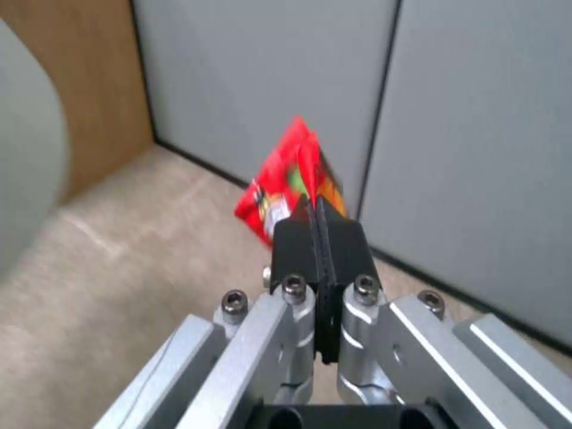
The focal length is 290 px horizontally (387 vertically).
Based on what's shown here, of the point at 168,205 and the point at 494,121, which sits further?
the point at 168,205

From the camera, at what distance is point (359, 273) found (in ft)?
0.330

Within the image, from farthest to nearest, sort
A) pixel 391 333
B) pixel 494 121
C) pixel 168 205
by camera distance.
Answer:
pixel 168 205, pixel 494 121, pixel 391 333

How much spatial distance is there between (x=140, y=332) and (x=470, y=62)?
57.8cm

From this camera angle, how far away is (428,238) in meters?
0.537

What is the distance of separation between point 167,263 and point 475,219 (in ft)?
1.826

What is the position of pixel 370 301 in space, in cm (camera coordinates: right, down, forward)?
(2.6, 2.0, 8.9)

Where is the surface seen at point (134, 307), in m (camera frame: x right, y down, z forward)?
(-0.259, 0.119, 0.489)

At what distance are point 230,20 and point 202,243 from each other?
13.26 inches

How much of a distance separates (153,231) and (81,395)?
26.5 cm

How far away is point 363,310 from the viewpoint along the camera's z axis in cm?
8.8

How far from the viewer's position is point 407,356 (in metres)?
0.073

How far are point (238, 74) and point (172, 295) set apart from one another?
35.3cm

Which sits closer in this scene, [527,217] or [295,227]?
[295,227]

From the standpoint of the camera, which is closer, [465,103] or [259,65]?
[465,103]

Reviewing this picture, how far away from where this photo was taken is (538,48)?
13.85 inches

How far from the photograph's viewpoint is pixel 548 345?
0.509 metres

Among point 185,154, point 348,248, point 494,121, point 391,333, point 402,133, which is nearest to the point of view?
point 391,333

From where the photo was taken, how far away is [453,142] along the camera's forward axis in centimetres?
44.5

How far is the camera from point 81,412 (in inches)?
15.08

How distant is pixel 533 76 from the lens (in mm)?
365

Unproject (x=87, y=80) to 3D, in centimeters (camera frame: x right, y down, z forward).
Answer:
(-42.0, -21.2, 60.0)

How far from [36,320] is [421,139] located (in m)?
0.660
